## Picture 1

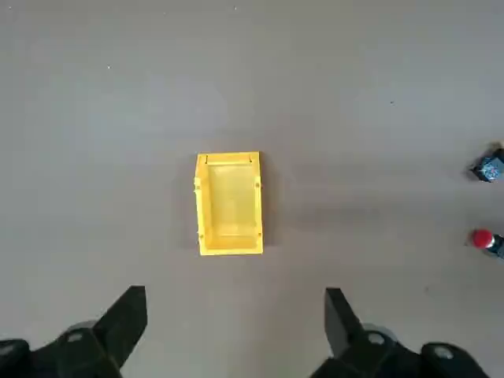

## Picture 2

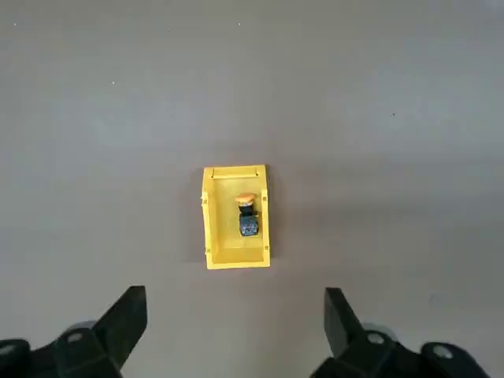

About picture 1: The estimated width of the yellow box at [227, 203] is eleven centimetres.
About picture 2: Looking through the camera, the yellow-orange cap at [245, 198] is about fifty-nine centimetres away.
